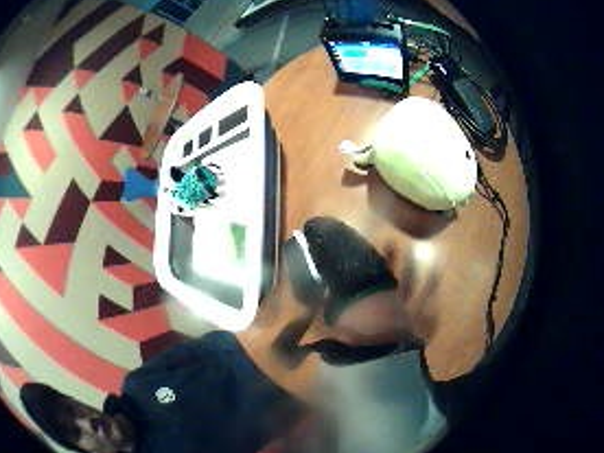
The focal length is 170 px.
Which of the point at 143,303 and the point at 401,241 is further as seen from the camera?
the point at 143,303

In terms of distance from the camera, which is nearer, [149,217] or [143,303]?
[143,303]

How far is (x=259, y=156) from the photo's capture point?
0.17m

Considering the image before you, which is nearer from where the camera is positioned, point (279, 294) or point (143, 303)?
point (279, 294)

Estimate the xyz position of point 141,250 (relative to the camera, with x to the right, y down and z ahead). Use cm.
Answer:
(-144.2, 25.8, 108.8)

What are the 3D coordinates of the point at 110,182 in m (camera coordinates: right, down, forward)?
(-1.964, -0.457, 0.985)

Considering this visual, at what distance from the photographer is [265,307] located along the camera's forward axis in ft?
0.99

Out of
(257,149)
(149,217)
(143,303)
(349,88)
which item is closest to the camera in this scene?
(257,149)

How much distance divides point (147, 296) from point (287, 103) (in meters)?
1.54

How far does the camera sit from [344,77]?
239 mm

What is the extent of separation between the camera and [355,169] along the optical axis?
0.25 metres

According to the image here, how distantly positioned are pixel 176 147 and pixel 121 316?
1.22 meters

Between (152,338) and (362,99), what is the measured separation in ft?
5.04

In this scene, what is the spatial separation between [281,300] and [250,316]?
126 mm

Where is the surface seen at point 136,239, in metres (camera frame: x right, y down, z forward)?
(-1.526, 0.157, 1.097)

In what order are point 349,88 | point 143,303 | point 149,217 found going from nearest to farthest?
point 349,88 → point 143,303 → point 149,217

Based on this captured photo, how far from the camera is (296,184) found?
29.0 centimetres

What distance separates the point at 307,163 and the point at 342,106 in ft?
0.40

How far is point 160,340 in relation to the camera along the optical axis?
0.76 m

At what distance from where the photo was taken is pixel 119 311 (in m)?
0.61

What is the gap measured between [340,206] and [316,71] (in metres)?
0.29

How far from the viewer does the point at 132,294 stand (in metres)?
0.80

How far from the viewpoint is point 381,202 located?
23.5 centimetres
